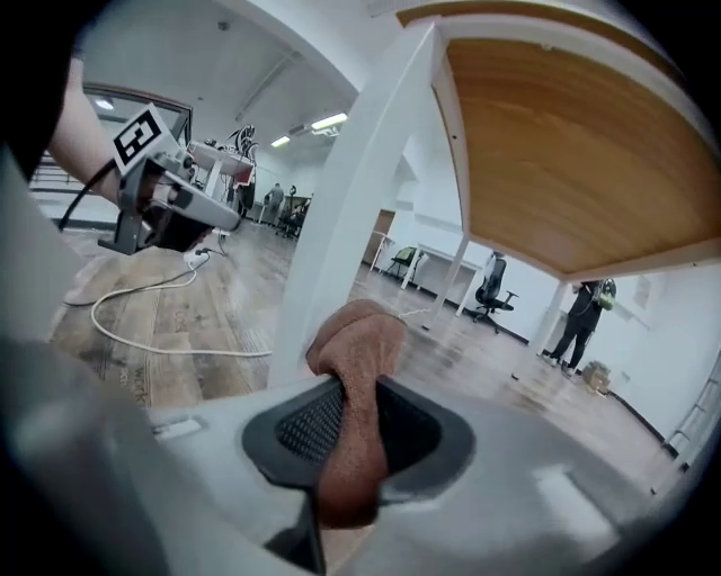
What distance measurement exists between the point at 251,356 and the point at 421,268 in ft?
10.969

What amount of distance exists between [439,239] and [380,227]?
4.613 ft

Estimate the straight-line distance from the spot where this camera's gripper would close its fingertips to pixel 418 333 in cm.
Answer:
97.4

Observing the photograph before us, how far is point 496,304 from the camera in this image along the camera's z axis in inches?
82.53

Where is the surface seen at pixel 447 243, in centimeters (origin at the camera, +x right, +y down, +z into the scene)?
(165.7, -87.9, 300.4)

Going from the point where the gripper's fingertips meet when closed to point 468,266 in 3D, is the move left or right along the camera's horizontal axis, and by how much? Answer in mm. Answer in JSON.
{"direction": "right", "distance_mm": 1427}

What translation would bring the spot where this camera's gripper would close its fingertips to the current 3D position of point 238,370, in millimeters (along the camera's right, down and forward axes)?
(-273, 132, 205)

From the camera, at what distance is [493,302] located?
2.107 metres

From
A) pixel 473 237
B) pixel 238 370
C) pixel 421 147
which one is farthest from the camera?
pixel 421 147

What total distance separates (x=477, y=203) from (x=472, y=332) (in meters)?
1.412

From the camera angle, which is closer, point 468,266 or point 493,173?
point 493,173

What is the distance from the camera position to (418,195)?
3.110 metres

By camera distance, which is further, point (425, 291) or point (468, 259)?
point (425, 291)

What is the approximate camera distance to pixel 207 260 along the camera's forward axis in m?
0.765

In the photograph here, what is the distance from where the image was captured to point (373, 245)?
3954 mm

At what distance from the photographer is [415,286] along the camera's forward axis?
3.421m

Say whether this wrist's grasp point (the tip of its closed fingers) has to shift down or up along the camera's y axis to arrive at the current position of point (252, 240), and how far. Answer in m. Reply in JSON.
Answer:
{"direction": "up", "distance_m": 0.671}

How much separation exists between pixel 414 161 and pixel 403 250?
67.76 inches

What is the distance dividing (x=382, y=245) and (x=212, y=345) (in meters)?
3.247

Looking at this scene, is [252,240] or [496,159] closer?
[496,159]

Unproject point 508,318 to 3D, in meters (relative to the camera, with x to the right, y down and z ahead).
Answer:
(2.520, 0.515, 2.351)

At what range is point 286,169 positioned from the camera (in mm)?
4561

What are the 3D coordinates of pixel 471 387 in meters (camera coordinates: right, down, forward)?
(0.458, 0.413, 0.576)

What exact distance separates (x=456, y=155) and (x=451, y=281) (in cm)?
79.6

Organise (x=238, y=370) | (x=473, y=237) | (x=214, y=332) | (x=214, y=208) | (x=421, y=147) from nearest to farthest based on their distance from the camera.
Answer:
(x=214, y=208), (x=238, y=370), (x=214, y=332), (x=473, y=237), (x=421, y=147)

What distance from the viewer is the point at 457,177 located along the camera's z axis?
0.496 m

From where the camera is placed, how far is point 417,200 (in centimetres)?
315.6
